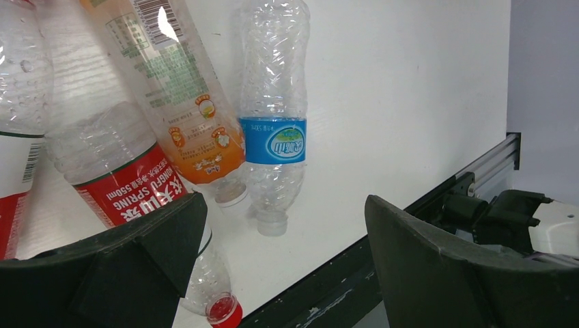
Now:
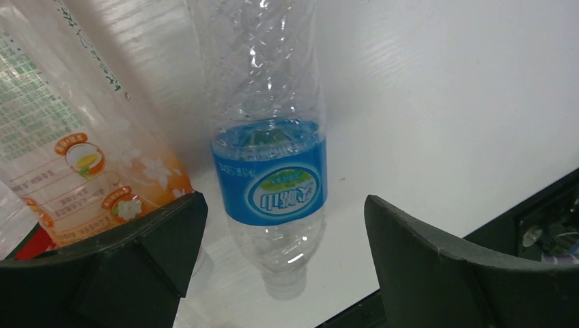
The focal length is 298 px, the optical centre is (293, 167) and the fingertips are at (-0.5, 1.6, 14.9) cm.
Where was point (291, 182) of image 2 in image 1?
[292, 137]
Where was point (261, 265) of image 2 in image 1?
[262, 198]
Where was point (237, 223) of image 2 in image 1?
[256, 165]
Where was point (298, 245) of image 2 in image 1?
[285, 186]
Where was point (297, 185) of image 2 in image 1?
[295, 140]
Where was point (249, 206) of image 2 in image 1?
[267, 150]
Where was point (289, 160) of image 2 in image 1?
[292, 123]
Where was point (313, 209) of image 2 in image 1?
[300, 158]
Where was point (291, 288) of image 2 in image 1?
[275, 225]
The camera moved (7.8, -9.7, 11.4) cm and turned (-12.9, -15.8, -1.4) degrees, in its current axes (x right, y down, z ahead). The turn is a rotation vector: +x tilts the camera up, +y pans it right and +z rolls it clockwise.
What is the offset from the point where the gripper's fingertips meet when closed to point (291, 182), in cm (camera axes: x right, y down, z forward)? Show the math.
In image 1: (292, 137)
Lens distortion: small
Without the rotation = (292, 137) rotated by (12.9, 15.8, 1.4) degrees = (380, 64)
Disparity in y = 64 - 182 = -118 px
Pixels from centre = 64 - 167 = -103 px
Depth = (focal length * move down - pixels from centre * move ahead) / disparity = (298 * (-9.7) - (-103) * 11.4) / (-118) = (-2890.6 - (-1174.2)) / (-118) = -1716.4 / (-118) = 14.5 cm
Right of the camera = (x - centre x) * depth / focal length = (291 - 293) * 14.5 / 298 = -0.1 cm
Down from the camera = (y - centre y) * depth / focal length = (182 - 167) * 14.5 / 298 = 0.7 cm
Offset = (right, down, depth) - fingertips = (-0.1, 0.7, 14.5) - (-0.5, 1.6, 14.9) = (0.4, -0.9, -0.4) cm
Between the fingers? yes
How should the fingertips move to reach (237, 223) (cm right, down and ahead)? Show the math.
In image 1: (256, 165)
Lens distortion: small
Without the rotation = (256, 165) rotated by (12.9, 15.8, 1.4) degrees = (340, 96)
Disparity in y = 96 - 223 = -127 px
Pixels from centre = 96 - 167 = -71 px
Depth = (focal length * move down - pixels from centre * move ahead) / disparity = (298 * (-9.7) - (-71) * 11.4) / (-127) = (-2890.6 - (-809.4)) / (-127) = -2081.2 / (-127) = 16.4 cm
Right of the camera = (x - centre x) * depth / focal length = (237 - 293) * 16.4 / 298 = -3.1 cm
Down from the camera = (y - centre y) * depth / focal length = (223 - 167) * 16.4 / 298 = 3.1 cm
Offset = (right, down, depth) - fingertips = (-3.1, 3.1, 16.4) - (-0.5, 1.6, 14.9) = (-2.6, 1.5, 1.5) cm
Between the fingers? no
